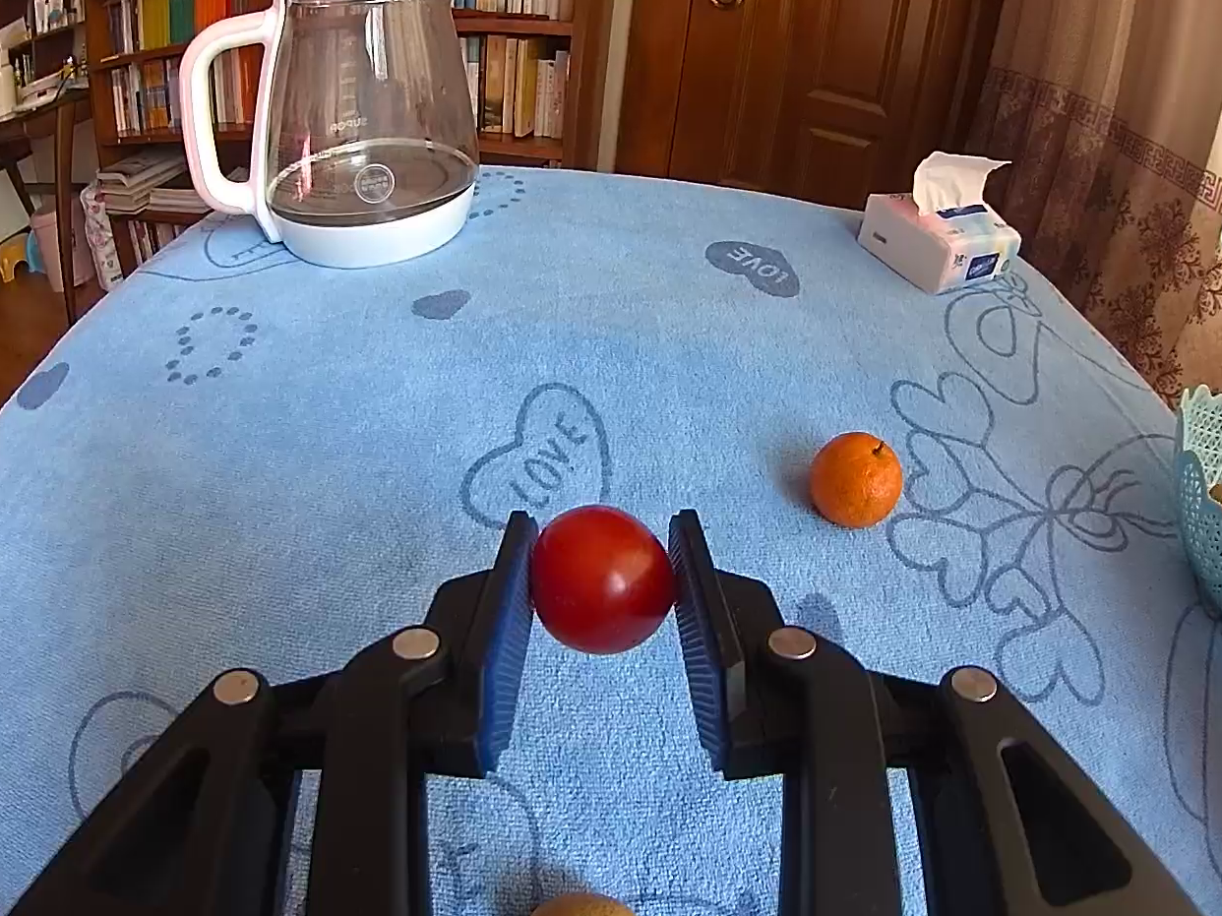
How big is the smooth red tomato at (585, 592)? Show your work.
Actual span ≈ 2.6 cm
Opposite edges: (548, 630), (648, 530)
Span in the image = √((648 − 548)² + (630 − 530)²) = 141 px
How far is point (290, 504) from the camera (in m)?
0.207
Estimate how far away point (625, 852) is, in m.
0.128
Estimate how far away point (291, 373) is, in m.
0.263
